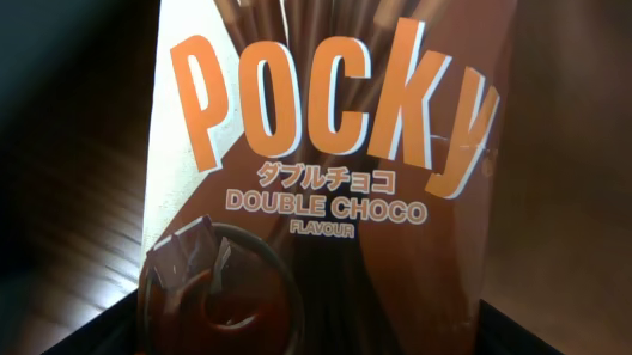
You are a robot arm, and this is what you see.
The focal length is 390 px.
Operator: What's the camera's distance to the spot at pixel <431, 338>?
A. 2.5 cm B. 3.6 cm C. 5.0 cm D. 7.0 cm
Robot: D.
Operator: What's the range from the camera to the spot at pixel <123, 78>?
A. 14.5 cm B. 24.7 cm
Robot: A.
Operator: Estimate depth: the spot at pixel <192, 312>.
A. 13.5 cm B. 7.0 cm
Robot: B.
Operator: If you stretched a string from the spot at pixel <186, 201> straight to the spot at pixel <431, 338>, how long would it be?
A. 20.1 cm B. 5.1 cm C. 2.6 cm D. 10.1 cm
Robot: B.
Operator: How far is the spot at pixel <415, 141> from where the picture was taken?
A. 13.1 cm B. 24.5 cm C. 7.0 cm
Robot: C.
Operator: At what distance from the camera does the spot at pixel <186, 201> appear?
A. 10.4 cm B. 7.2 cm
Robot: B.
